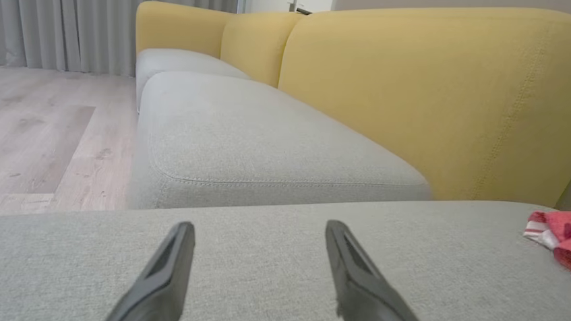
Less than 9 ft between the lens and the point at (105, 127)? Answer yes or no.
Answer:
Yes.
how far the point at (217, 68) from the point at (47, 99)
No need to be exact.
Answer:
4 ft.
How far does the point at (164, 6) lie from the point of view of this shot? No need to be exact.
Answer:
8 ft.
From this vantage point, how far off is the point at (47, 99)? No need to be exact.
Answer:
6 ft.
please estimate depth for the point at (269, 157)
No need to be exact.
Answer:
2 ft.
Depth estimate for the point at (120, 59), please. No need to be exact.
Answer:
10 ft.
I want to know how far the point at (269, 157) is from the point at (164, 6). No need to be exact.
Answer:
8 ft.
